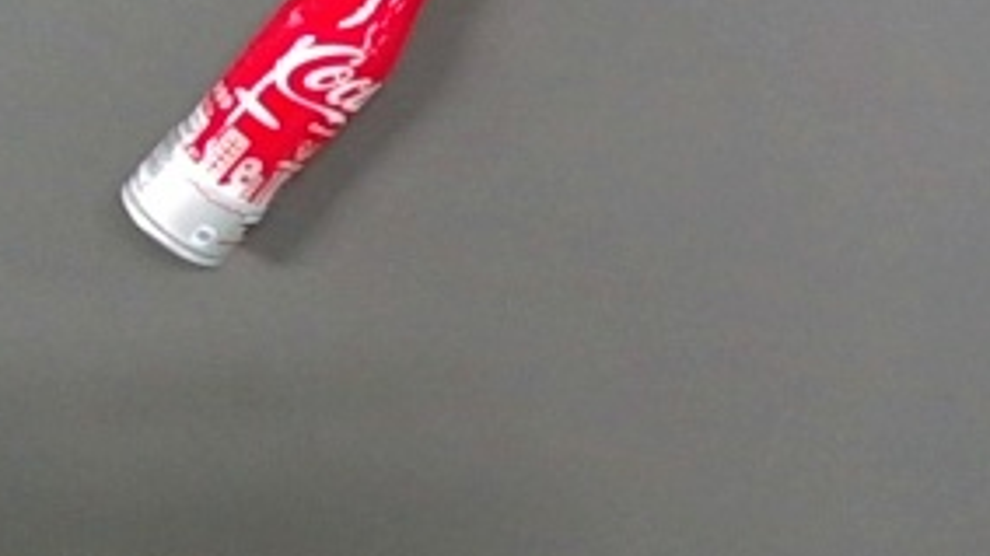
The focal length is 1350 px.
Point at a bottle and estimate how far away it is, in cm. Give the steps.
Position in the image: (323, 54)
Edges: (262, 25), (355, 110)
Apparent size = √((355 − 262)² + (110 − 25)²) = 126 px
Real size ≈ 4.9 cm
Distance = focal length × real size / apparent size = 1350 × 4.9 / 126 = 52.5 cm
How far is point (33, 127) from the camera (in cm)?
59.8
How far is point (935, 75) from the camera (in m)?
0.590
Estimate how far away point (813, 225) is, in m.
0.598
